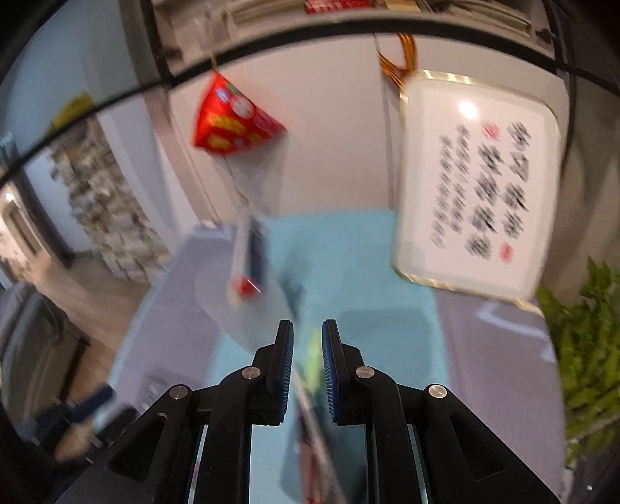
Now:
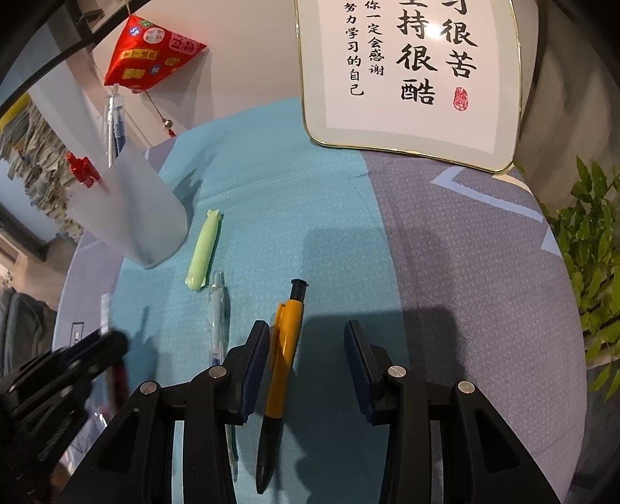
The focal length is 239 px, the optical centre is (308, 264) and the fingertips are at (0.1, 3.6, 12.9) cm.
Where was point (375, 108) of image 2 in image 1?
[447, 257]
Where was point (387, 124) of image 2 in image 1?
[453, 270]
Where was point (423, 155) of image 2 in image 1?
[473, 294]
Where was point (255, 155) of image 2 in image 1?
[349, 274]
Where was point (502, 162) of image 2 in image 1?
[526, 296]
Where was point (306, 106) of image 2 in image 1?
[400, 248]
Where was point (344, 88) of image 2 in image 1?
[430, 239]
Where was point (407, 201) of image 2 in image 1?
[460, 332]
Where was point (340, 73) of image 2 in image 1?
[429, 225]
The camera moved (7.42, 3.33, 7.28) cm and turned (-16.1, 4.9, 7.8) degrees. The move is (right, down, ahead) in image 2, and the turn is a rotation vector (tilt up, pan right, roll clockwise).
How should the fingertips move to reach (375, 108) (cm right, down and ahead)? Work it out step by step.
Same point in image 1: (447, 257)
Lens distortion: too large to triangulate
Depth ≈ 15.9 cm
Right of the camera ≈ 5.5 cm
Down from the camera ≈ -12.7 cm
Offset = (right, down, depth) - fingertips = (5.5, -12.7, 15.9) - (0.1, 3.6, 12.9) = (5.4, -16.3, 3.0) cm
Between the fingers? no
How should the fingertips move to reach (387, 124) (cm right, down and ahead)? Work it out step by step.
Same point in image 1: (453, 270)
Lens distortion: too large to triangulate
Depth ≈ 16.4 cm
Right of the camera ≈ 6.5 cm
Down from the camera ≈ -11.5 cm
Offset = (right, down, depth) - fingertips = (6.5, -11.5, 16.4) - (0.1, 3.6, 12.9) = (6.4, -15.1, 3.5) cm
Between the fingers? no
